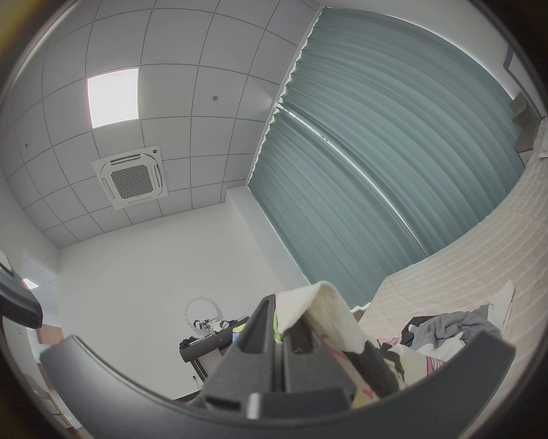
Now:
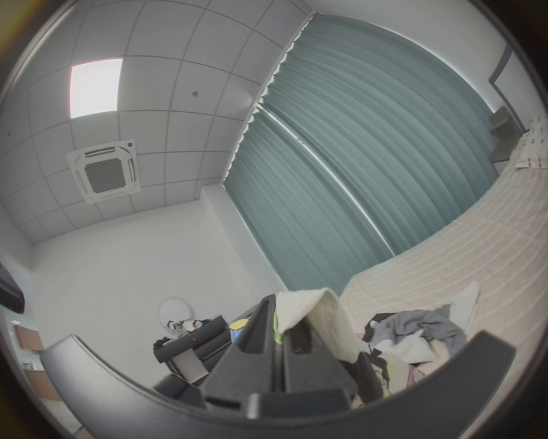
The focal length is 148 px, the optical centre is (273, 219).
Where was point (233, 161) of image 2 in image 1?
[257, 163]
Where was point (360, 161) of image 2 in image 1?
[389, 156]
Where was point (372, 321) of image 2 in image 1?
[409, 325]
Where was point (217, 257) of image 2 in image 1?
[244, 258]
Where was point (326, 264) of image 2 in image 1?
[356, 265]
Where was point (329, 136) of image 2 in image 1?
[355, 131]
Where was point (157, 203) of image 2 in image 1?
[184, 206]
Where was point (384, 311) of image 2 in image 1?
[421, 314]
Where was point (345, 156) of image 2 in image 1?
[373, 151]
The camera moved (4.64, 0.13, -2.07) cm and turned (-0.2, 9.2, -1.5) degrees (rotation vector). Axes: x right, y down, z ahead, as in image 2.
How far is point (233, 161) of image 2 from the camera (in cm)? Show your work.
In image 1: (257, 163)
Lens distortion: small
Without the rotation = (257, 163) rotated by (0.2, -9.2, 1.5) degrees = (234, 160)
Shift in x = 234 − 233 = 1 px, too small to triangulate
Estimated depth ≈ 255.6 cm
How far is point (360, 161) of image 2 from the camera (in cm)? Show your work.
In image 1: (389, 156)
Lens distortion: too large to triangulate
Estimated depth ≈ 120.4 cm
